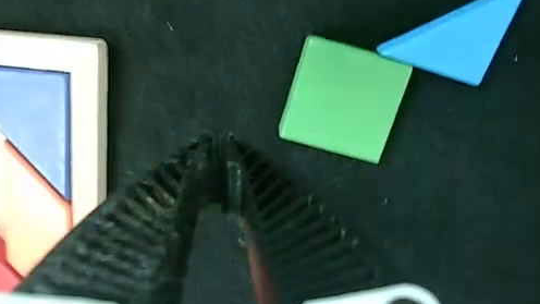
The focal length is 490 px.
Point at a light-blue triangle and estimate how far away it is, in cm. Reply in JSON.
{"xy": [457, 38], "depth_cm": 16.0}
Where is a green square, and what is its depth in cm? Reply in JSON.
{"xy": [345, 98], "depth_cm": 16.4}
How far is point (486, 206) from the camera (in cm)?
17.7
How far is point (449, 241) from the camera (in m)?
0.181
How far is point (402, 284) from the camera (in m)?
0.083
